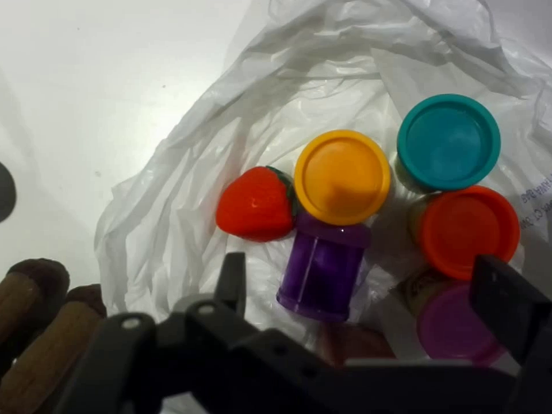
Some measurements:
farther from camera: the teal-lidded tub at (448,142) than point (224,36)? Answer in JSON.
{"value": false}

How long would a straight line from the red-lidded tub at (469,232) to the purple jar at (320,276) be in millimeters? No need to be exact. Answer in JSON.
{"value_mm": 85}

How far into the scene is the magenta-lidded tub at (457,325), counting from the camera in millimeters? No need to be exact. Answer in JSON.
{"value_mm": 231}

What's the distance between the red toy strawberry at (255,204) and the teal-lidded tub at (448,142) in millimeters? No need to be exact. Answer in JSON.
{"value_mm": 110}

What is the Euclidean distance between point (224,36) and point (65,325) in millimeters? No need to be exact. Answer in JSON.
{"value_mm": 203}

